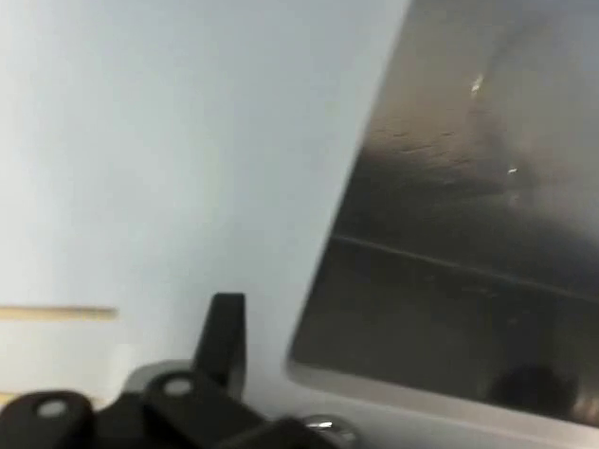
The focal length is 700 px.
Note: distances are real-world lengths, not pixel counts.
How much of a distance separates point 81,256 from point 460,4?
290 mm

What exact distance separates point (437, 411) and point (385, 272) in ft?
0.513

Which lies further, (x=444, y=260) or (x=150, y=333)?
(x=444, y=260)

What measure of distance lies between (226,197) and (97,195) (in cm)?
6.3

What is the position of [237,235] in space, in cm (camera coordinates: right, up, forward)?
(-3.1, -0.6, 34.7)

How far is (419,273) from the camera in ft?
1.853

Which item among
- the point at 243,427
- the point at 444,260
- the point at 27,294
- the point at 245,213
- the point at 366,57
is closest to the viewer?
the point at 243,427

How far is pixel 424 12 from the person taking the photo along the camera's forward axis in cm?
46.4

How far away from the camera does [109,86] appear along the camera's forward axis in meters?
0.306

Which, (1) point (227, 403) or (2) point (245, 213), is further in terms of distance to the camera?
(2) point (245, 213)

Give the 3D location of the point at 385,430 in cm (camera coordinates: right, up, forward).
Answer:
(5.2, -12.6, 41.9)

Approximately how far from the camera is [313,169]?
32.5 cm

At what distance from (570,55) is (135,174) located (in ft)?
1.033

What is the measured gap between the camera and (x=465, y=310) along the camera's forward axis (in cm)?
57.1

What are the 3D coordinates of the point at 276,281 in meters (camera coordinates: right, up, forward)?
(-0.012, -0.030, 0.362)

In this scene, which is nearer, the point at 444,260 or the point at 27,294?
the point at 27,294

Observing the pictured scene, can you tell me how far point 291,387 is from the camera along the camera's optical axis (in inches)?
15.92

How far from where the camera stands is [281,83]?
303 millimetres

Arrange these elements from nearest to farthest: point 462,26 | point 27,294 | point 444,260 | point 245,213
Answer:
point 245,213, point 27,294, point 462,26, point 444,260

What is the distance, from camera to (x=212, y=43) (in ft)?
0.964

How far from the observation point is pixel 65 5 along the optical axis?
0.287 m

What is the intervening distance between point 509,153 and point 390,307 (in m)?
0.146

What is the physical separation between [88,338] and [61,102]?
0.463 ft
